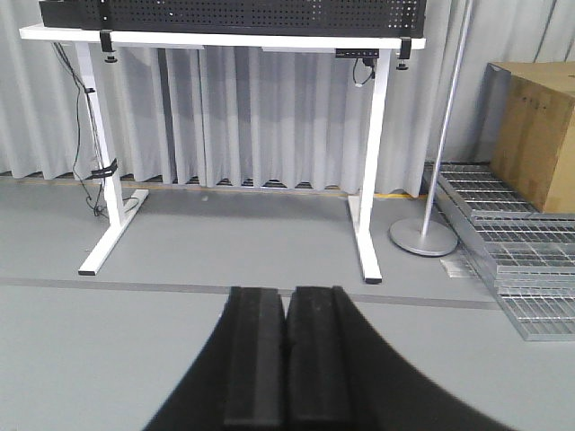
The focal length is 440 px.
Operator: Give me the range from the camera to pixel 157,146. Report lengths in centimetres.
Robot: about 222.5 cm
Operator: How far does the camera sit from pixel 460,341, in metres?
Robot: about 1.380 m
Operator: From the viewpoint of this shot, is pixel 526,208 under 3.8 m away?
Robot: yes
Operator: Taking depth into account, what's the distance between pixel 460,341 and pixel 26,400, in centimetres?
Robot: about 122.9 cm
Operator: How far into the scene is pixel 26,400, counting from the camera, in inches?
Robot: about 44.9 in
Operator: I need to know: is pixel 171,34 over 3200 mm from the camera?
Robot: no
